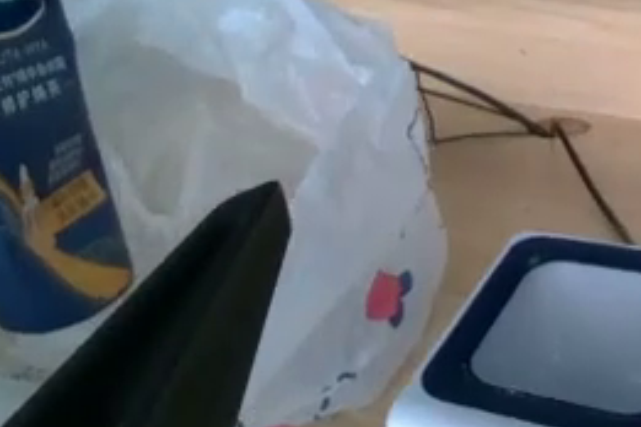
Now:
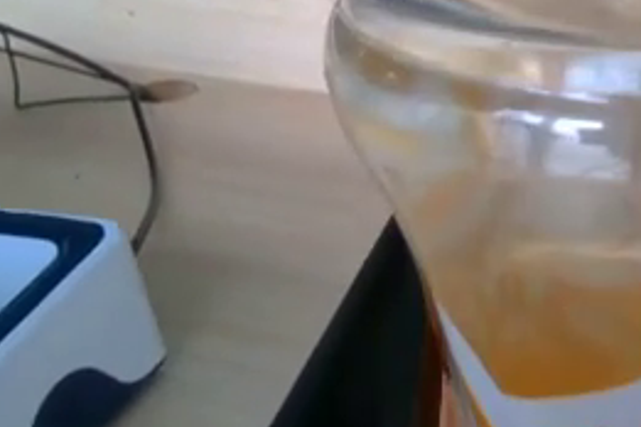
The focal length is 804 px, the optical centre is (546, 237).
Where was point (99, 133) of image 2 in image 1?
[527, 168]
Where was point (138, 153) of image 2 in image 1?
[579, 187]
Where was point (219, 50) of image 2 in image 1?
[613, 87]
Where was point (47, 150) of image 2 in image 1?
[482, 184]
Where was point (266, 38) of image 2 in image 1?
out of view
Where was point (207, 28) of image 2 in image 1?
[603, 66]
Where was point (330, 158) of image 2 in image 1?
out of view
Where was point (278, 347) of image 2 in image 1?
out of view
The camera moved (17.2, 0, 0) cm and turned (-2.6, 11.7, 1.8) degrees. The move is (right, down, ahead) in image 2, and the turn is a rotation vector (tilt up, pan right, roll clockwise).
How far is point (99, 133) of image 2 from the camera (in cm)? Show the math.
Match in image 1: (527, 168)
Lens distortion: small
Corrected for the turn = (527, 168) rotated by (2.6, -11.7, -1.8) degrees = (356, 132)
Disparity in x = 356 − 99 = 257 px
Pixels from centre = 356 − 546 = -190 px
Depth = (focal length × move right − pixels from centre × move ahead) / disparity = (804 × 17.2 − (-190) × 0) / 257 = (13828.8 − 0) / 257 = 13828.8 / 257 = 53.8 cm
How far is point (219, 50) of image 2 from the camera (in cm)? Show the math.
Match in image 1: (613, 87)
Lens distortion: small
Corrected for the turn = (613, 87) rotated by (2.6, -11.7, -1.8) degrees = (443, 49)
Disparity in x = 443 − 219 = 224 px
Pixels from centre = 443 − 546 = -103 px
Depth = (focal length × move right − pixels from centre × move ahead) / disparity = (804 × 17.2 − (-103) × 0) / 224 = (13828.8 − 0) / 224 = 13828.8 / 224 = 61.7 cm
